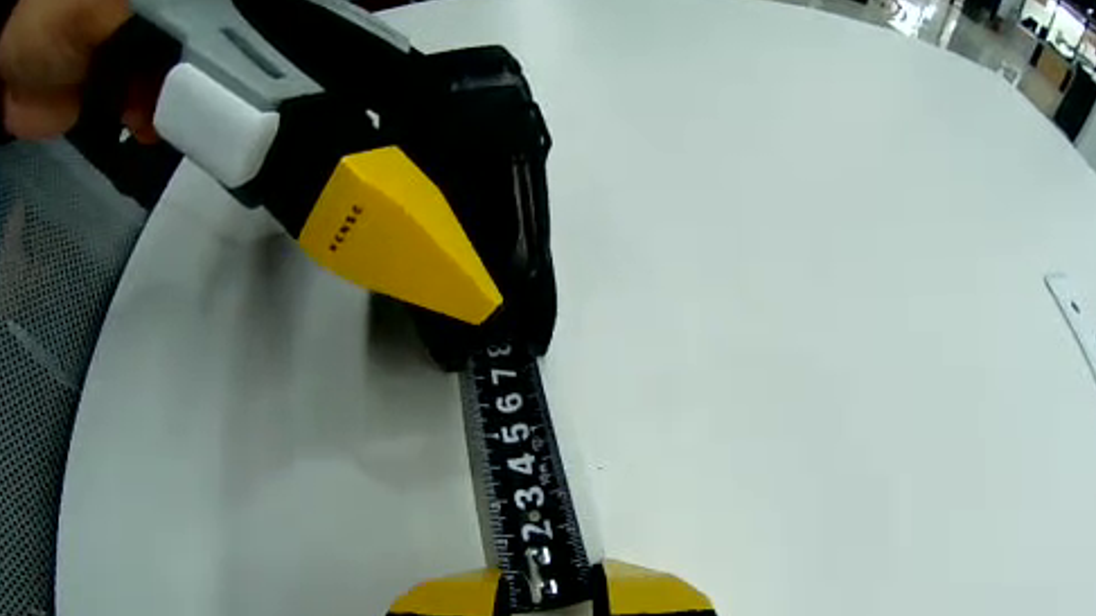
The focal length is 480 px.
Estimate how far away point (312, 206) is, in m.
0.10
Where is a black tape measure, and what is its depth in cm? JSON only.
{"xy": [528, 515], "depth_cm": 11.8}
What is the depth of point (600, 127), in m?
0.24
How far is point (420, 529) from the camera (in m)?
0.13
